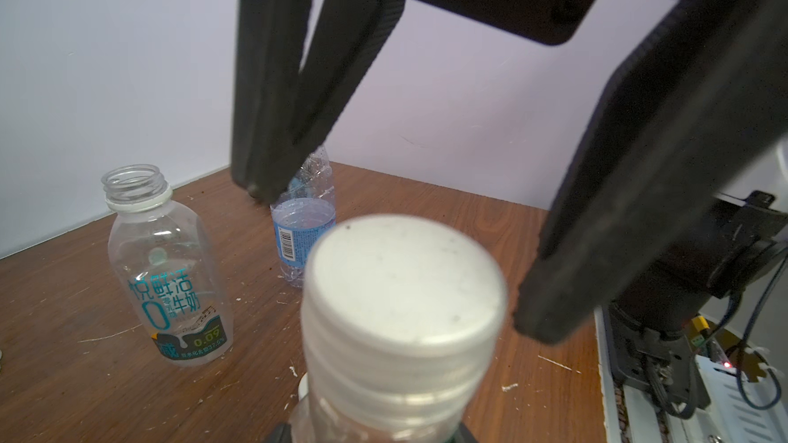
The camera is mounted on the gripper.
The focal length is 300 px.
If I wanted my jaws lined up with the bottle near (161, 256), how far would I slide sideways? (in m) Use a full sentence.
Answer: The lateral shift required before the jaws line up with the bottle near (161, 256) is 0.146 metres left.
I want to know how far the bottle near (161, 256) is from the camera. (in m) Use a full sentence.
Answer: The camera is separated from the bottle near (161, 256) by 0.218 metres.
